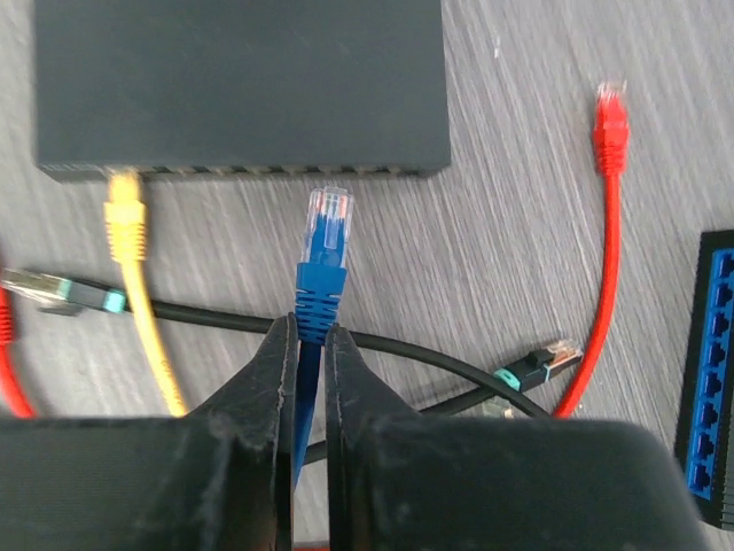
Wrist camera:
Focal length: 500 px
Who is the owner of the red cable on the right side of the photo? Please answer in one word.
Unknown
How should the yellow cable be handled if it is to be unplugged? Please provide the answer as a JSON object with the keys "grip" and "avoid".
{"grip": "the connector, pressing its release tab if it has one", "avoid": "pulling on the cord itself"}
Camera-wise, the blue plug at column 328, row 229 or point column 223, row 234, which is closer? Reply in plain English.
Out of the blue plug at column 328, row 229 and point column 223, row 234, closest to the camera is the blue plug at column 328, row 229.
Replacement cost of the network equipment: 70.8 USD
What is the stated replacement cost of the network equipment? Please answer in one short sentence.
The stated replacement cost is 70.8 USD.
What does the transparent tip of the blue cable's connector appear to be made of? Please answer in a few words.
Clear plastic
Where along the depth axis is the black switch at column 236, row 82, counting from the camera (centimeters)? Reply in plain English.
Relative to the camera, the black switch at column 236, row 82 sits at a depth of 18.4 cm.
